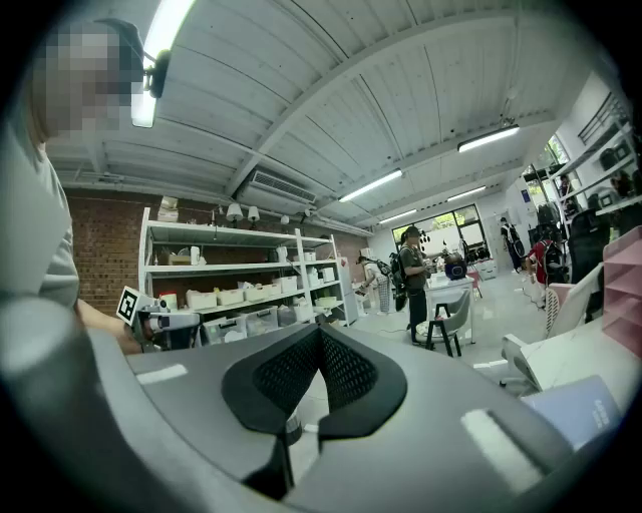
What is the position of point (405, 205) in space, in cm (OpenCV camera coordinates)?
(238.3, -128.8, 392.9)

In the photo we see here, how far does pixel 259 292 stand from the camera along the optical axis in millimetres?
1615

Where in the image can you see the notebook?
[576, 407]

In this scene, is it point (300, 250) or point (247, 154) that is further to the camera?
point (300, 250)

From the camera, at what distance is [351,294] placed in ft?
10.834

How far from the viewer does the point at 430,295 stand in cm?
155.8

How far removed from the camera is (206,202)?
1991mm

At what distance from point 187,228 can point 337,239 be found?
12.786 ft

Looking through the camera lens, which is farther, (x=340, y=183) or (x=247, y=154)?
(x=340, y=183)

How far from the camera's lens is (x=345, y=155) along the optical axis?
214.1 centimetres

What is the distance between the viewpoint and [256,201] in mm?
2437

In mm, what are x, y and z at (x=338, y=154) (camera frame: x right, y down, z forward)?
(251, -1475, 2097)

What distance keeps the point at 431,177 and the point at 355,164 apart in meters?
2.125

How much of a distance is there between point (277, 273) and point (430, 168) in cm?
377.5

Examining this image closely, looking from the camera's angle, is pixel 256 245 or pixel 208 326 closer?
pixel 208 326

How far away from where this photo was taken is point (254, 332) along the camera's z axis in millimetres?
1533

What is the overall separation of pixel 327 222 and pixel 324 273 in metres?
1.509

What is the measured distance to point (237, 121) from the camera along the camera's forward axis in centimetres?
122.2
